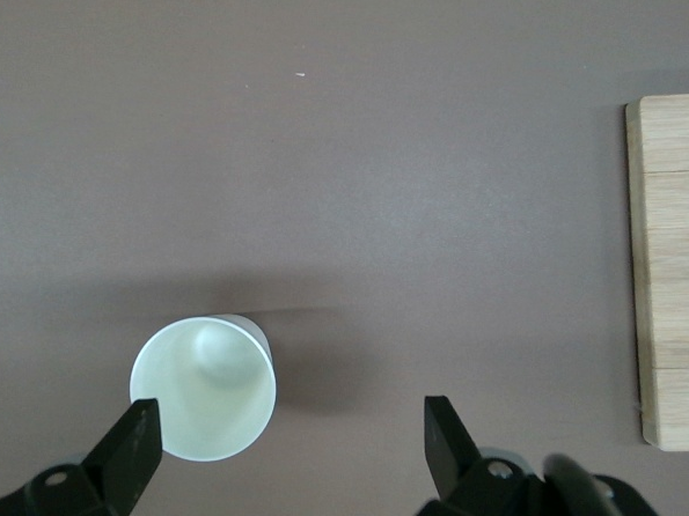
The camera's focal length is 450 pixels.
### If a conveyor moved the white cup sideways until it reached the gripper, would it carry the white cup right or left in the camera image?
right

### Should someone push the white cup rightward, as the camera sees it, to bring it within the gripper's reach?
yes

